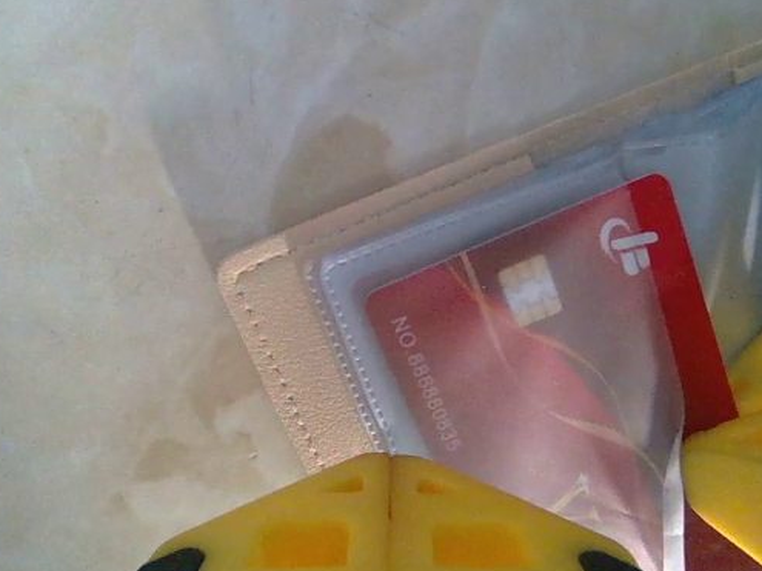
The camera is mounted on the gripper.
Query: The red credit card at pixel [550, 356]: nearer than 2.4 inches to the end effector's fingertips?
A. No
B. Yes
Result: B
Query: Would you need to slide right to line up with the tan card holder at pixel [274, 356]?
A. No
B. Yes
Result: A
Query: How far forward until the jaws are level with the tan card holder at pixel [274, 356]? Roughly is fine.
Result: 1 inch
